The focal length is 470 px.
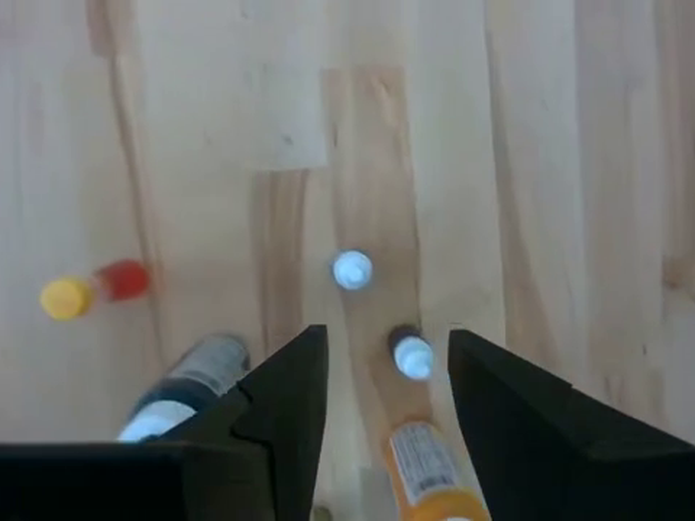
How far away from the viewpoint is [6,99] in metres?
0.229

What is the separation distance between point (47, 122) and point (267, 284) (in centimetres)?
13.5

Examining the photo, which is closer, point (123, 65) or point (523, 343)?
point (123, 65)

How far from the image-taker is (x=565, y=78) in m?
0.244

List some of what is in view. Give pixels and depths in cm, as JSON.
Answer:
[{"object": "orange-labelled bottle", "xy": [426, 471], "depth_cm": 20.5}, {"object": "white-capped small bottle", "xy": [413, 356], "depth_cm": 21.3}, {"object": "dark bottle", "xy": [188, 379], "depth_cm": 18.4}]

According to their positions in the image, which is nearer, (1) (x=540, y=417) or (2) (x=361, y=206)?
(1) (x=540, y=417)

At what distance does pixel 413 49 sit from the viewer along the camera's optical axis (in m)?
0.238

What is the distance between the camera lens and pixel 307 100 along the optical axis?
0.238 metres

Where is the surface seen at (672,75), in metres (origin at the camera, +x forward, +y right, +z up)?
(0.247, 0.172, 0.098)

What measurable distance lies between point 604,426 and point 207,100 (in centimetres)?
22.6

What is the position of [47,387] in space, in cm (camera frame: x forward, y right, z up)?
(24.4, -15.8, -6.7)

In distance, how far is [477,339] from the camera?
99 mm

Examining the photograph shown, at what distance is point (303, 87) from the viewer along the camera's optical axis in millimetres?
237

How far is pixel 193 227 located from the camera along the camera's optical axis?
240 millimetres

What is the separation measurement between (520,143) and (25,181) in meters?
0.254

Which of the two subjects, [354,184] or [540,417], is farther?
[354,184]

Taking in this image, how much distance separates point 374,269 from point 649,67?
180 mm

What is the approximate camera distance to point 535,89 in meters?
0.243
